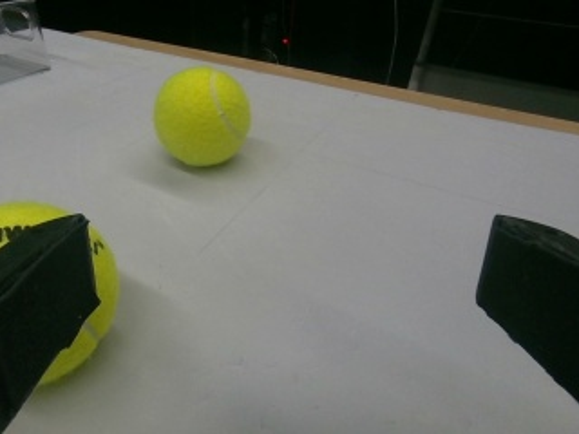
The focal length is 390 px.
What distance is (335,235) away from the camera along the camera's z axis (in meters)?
0.229

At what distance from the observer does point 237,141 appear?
257 mm

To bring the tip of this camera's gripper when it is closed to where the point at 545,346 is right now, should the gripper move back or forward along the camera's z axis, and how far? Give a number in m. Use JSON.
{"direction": "back", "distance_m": 0.034}

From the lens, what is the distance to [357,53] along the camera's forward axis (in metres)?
1.607

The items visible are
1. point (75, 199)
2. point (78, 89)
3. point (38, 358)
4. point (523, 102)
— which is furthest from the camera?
point (523, 102)

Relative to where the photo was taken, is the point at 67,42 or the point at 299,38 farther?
the point at 299,38

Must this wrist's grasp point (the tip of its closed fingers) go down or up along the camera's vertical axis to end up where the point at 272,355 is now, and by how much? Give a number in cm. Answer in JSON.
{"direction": "down", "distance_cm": 4.9}

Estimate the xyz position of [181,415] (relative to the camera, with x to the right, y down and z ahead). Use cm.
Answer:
(-4.0, 7.3, 14.0)

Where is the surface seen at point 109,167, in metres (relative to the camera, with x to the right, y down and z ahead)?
(-0.127, -0.035, 0.266)

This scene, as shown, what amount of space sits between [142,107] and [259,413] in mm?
298

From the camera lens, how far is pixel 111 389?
5.65 inches

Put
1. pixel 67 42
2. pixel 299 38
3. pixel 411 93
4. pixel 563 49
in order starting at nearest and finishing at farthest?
pixel 411 93
pixel 67 42
pixel 563 49
pixel 299 38

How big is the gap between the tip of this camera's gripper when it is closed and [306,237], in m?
0.113

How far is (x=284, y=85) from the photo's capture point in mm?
414

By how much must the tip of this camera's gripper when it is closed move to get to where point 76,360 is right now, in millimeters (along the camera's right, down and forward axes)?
(-67, 39, 9)

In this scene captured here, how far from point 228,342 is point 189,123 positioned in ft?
0.443

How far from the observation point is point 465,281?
0.688 feet

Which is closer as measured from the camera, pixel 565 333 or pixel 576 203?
pixel 565 333

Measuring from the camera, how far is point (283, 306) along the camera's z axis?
0.184m

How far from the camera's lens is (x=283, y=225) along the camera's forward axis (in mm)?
232

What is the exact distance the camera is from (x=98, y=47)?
1.615 feet

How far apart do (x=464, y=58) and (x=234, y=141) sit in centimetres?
142.0

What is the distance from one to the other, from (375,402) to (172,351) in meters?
0.083

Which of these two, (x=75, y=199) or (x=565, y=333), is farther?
(x=75, y=199)

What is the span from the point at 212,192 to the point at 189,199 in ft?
0.054

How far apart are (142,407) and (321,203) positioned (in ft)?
0.512

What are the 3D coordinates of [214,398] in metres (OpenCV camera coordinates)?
(-0.029, 0.069, 0.146)
